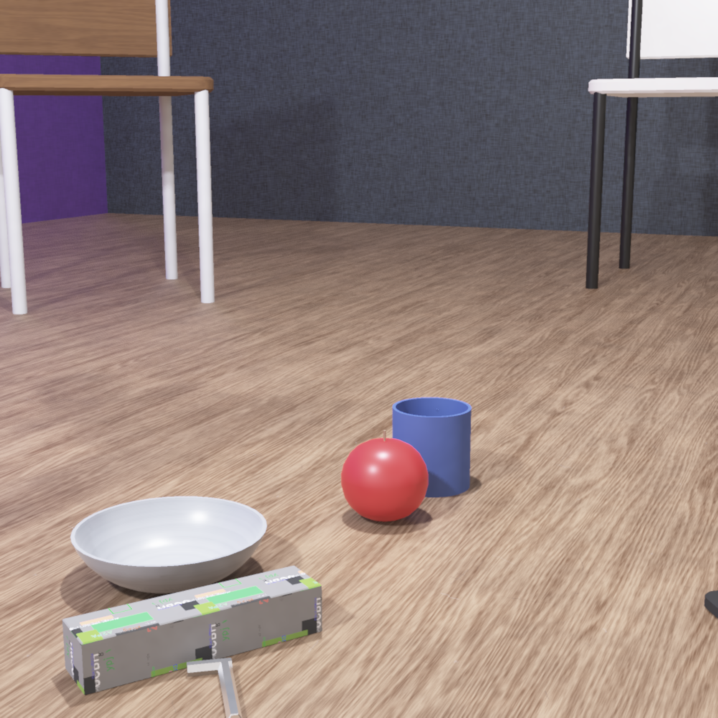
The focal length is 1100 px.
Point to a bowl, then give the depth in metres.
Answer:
[169, 542], 0.966 metres

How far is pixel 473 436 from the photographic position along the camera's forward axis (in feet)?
4.334

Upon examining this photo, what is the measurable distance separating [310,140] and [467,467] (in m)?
3.183

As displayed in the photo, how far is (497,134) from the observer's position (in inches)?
151.66

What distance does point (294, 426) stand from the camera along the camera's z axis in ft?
4.492

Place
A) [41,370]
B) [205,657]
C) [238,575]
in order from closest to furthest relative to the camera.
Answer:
[205,657] → [238,575] → [41,370]

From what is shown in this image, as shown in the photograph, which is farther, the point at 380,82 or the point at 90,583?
the point at 380,82

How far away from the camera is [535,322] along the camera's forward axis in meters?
2.071

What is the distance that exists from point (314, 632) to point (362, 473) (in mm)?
223

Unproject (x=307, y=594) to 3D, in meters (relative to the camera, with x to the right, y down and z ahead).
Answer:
(-0.038, 0.172, 0.803)

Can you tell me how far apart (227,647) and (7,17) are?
202.0cm

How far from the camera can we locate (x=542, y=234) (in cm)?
369.7

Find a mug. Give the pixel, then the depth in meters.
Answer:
(437, 440), 1.095 meters

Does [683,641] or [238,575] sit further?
[238,575]

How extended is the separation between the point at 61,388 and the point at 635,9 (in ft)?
5.945

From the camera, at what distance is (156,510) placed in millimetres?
979

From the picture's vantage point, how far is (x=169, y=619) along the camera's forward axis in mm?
752

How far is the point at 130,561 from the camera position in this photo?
3.073ft

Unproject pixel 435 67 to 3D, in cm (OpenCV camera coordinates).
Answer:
(27.1, -103.5, 389.8)
